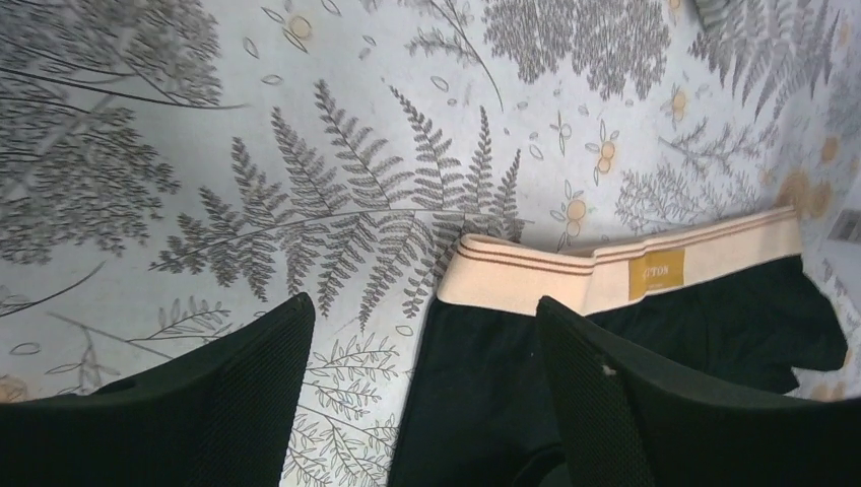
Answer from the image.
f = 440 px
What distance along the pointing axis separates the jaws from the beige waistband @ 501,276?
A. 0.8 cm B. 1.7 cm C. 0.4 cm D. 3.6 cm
D. 3.6 cm
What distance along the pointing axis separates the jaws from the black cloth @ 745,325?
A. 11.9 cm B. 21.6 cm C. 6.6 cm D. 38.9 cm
C. 6.6 cm
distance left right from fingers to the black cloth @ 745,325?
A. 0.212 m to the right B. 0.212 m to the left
A. 0.212 m to the right
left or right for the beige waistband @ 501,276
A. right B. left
A. right
